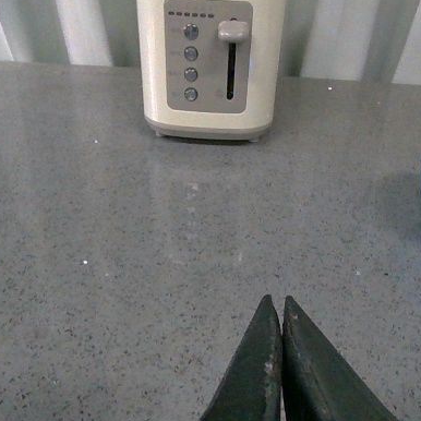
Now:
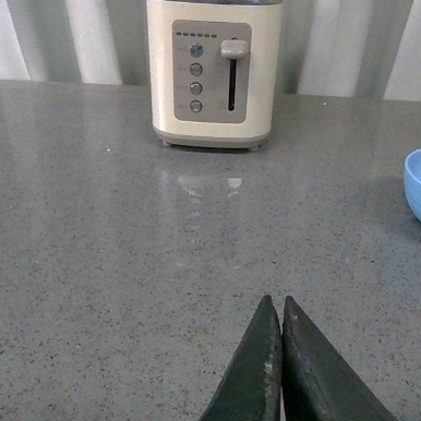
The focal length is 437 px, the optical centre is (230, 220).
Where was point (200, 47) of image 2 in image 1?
[195, 28]
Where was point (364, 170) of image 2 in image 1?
[374, 165]
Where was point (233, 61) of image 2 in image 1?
[232, 45]
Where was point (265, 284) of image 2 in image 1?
hidden
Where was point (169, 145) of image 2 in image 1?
[162, 136]
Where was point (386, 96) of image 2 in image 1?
[396, 80]
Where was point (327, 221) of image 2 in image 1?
[335, 226]
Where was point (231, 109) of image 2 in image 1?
[230, 98]
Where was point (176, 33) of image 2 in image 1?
[168, 12]
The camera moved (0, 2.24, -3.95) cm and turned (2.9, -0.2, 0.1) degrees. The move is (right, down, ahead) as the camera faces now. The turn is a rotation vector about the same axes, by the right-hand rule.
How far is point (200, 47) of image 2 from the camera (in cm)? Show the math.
Match in image 1: (195, 28)
Lens distortion: small
Without the rotation = (195, 28) rotated by (-2.9, 0.2, -0.1) degrees = (197, 54)
Disparity in y = 54 − 47 = 7 px, too small to triangulate
Depth ≈ 46.4 cm
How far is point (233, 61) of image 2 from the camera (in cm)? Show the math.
Match in image 1: (232, 45)
Lens distortion: small
Without the rotation = (232, 45) rotated by (-2.9, 0.2, -0.1) degrees = (233, 70)
Disparity in y = 70 − 61 = 9 px, too small to triangulate
Depth ≈ 47.0 cm
